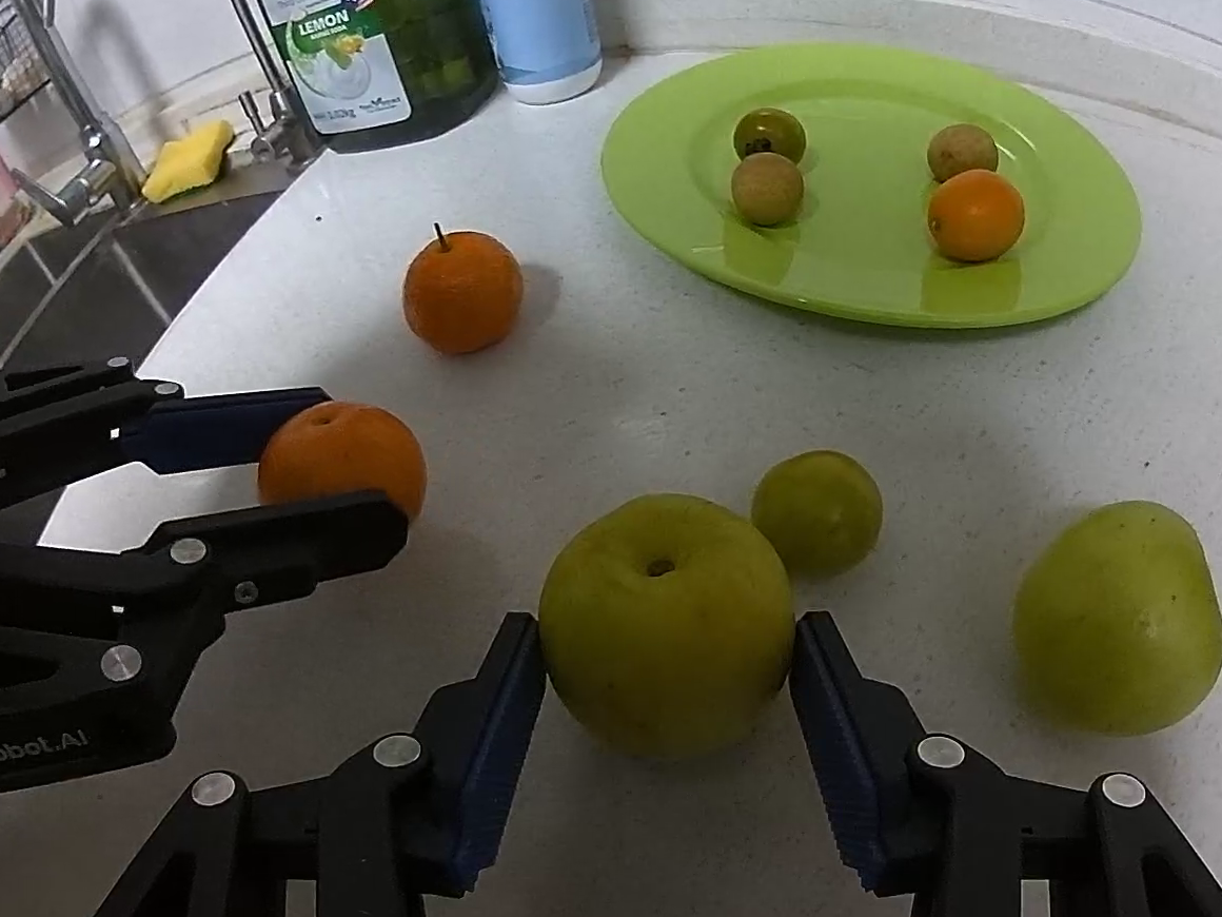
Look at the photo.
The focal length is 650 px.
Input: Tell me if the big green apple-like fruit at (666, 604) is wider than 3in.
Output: no
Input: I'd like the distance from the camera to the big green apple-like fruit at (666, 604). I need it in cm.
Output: 10.1
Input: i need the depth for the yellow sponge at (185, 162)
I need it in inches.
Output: 15.5
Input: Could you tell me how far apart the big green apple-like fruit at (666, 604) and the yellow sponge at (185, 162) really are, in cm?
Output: 56.5
